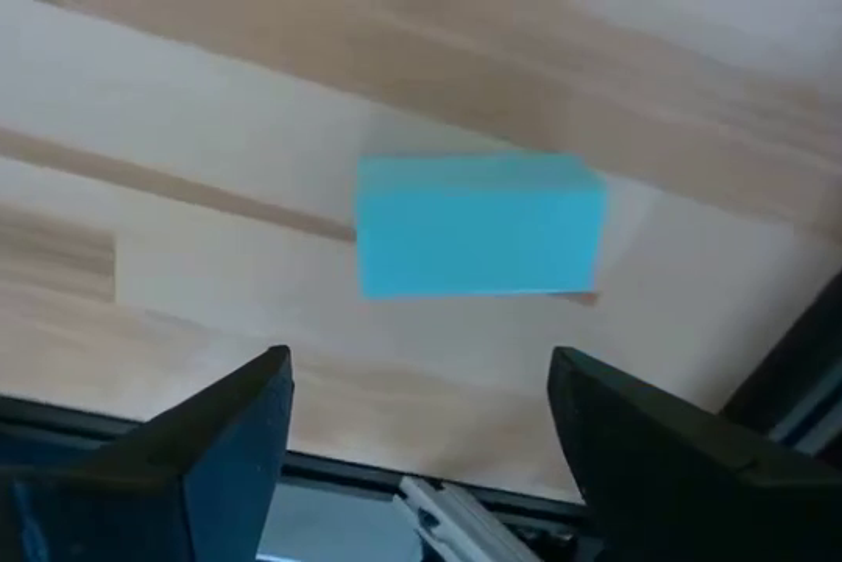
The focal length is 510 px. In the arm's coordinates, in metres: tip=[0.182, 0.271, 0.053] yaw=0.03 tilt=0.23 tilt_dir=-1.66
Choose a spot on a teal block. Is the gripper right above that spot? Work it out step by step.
Teal block: pixel (479, 222)
Going straight down, the gripper lands at: (419, 309)
Offset right in the picture ~ 0.013 m
Offset up in the picture ~ 0.024 m
Picture right, in the arm's axes = (cos(yaw), sin(yaw)) = (cos(0.03), sin(0.03)) = (1.000, 0.030)
Picture up, in the arm's axes = (-sin(yaw), cos(yaw)) = (-0.030, 1.000)
Move = offset right * picture right + offset up * picture up = 0.013 * (1.000, 0.030) + 0.024 * (-0.030, 1.000) = (0.012, 0.024) m
Target = tip + move = (0.182, 0.271) + (0.012, 0.024) = (0.194, 0.295) m
Distance to move = sqrt(0.012**2 + 0.024**2) = 0.027 m
Lined up (within 0.02 m)? 0.027 >= 0.02, so no
